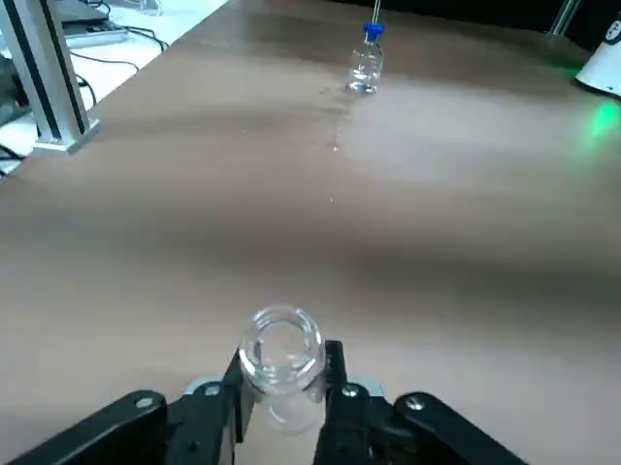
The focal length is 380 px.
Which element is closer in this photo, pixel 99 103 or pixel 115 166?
pixel 115 166

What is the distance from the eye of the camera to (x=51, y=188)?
0.385 meters

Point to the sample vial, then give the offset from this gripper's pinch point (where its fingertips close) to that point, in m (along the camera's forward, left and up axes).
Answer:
[281,356], offset (-0.014, 0.003, 0.006)

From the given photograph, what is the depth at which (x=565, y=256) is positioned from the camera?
39.2 cm

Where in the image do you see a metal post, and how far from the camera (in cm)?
[47, 85], 39.6 cm

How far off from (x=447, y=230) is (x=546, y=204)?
0.534 ft

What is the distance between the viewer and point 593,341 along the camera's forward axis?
1.015ft

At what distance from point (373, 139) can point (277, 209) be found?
23.0 centimetres

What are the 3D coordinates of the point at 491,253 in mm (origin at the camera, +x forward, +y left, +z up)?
(383, -183, -16)

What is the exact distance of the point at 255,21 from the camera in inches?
40.34

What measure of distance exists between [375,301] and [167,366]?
0.167 meters

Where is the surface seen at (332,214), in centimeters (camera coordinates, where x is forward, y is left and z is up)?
(40.2, -2.1, 2.5)

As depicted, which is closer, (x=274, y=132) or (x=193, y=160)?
(x=193, y=160)

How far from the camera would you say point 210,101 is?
591 millimetres

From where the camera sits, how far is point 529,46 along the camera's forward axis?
3.810 feet

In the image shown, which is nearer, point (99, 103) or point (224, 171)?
point (224, 171)

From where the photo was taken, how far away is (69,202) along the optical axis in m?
0.370

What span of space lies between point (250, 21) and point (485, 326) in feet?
3.350

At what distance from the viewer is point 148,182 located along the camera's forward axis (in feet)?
1.345
